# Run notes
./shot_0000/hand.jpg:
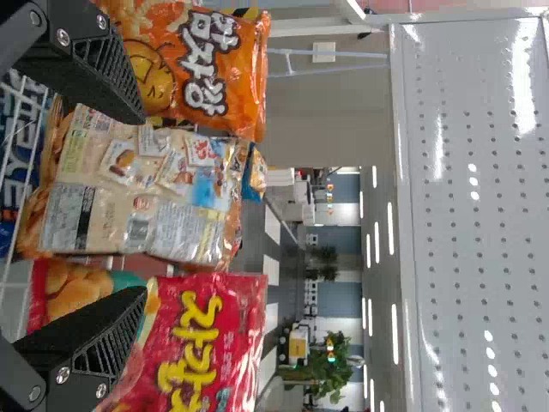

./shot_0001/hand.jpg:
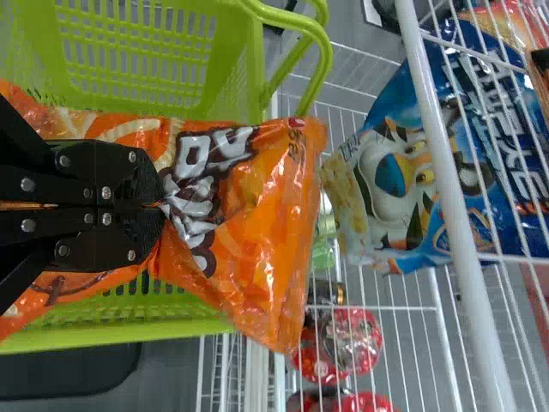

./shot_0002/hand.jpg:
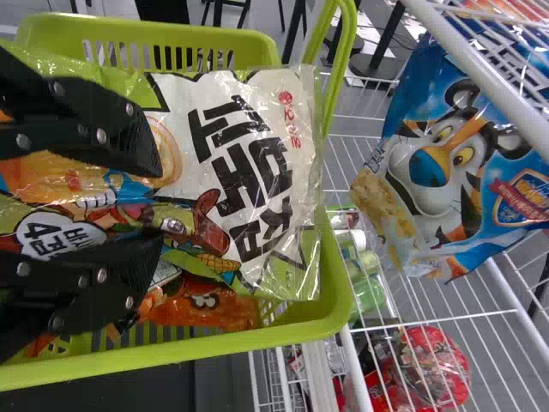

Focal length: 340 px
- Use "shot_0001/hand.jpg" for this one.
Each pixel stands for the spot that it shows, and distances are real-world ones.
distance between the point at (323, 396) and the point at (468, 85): 50.0 cm.
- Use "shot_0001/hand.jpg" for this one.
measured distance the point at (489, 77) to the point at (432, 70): 5.6 cm.
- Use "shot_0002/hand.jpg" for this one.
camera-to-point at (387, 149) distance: 43.7 cm.
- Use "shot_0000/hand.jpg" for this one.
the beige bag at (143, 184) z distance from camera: 31.8 cm.
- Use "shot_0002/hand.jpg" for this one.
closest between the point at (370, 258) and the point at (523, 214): The point at (523, 214).
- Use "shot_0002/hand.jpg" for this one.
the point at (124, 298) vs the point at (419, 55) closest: The point at (124, 298).
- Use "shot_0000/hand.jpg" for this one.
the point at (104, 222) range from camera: 30.3 cm.
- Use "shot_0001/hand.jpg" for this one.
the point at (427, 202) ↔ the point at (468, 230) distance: 19.1 cm.
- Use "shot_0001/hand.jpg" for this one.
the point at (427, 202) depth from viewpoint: 36.0 cm.
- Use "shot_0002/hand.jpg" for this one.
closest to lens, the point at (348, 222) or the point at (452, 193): The point at (452, 193).
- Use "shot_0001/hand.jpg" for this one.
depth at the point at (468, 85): 34.6 cm.
